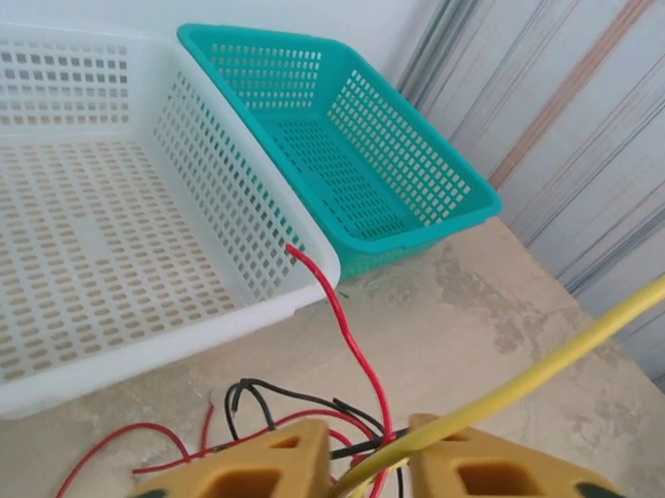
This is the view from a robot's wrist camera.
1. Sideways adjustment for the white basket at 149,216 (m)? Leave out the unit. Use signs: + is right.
-0.206
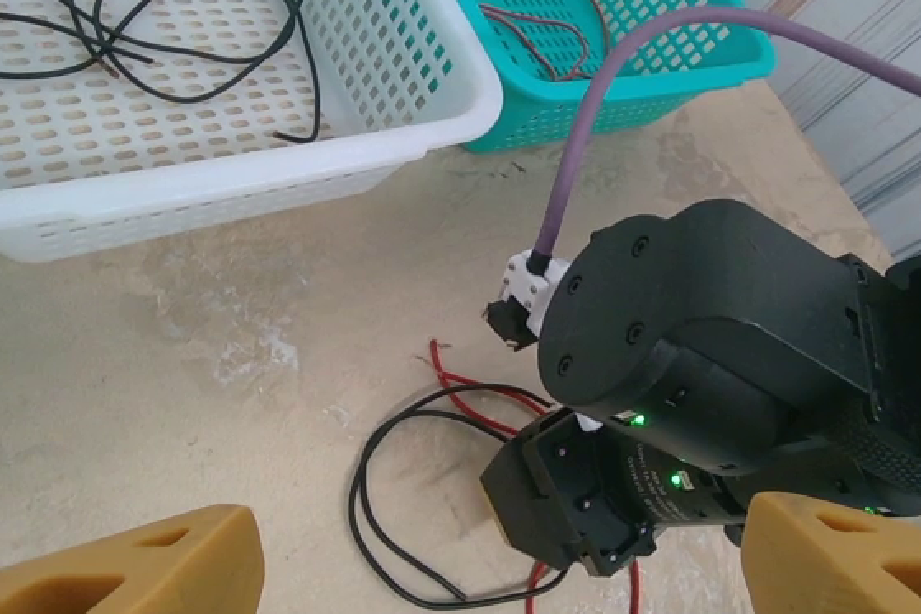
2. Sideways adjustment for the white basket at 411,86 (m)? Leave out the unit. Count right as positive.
-0.048
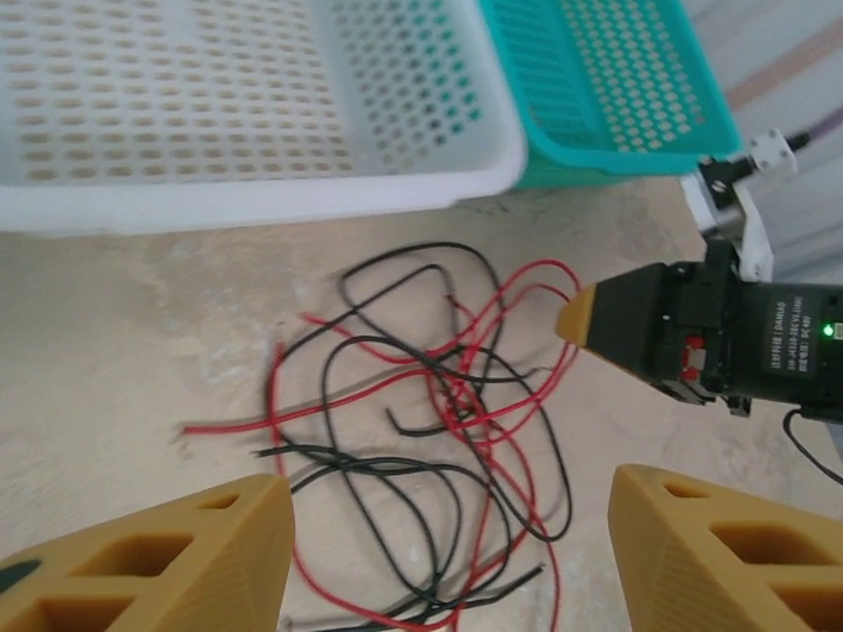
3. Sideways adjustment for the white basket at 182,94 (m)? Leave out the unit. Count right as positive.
-0.148
